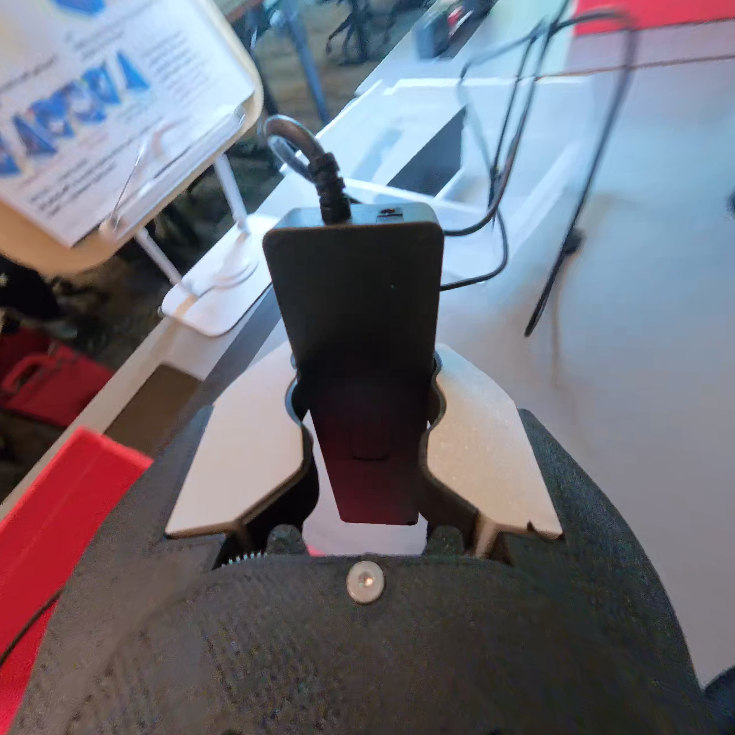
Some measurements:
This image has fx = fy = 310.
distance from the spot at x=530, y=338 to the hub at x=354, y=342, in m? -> 0.27 m
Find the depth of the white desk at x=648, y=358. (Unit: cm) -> 27 cm
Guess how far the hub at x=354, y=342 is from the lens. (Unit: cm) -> 10 cm
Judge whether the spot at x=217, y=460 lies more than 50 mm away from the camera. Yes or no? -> yes
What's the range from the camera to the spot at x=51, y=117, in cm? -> 27 cm
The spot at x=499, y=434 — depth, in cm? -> 8 cm
